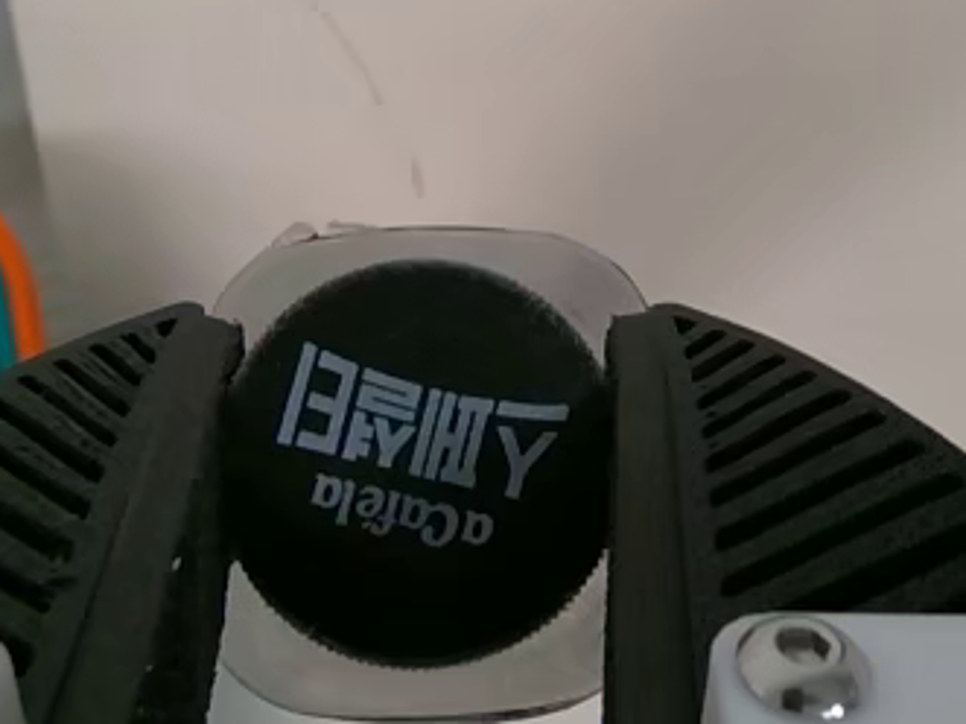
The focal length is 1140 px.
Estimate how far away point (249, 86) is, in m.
0.420
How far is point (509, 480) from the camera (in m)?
0.108
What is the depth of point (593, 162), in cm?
39.9
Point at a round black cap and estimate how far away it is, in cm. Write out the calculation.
Pixel: (418, 418)
Edges: (417, 264), (417, 664)
Size in the image = 664 − 264 = 400 px
Actual size ≈ 3.8 cm
Depth = focal length × actual size ÷ size in the image = 1140 × 3.8 ÷ 400 = 10.8 cm
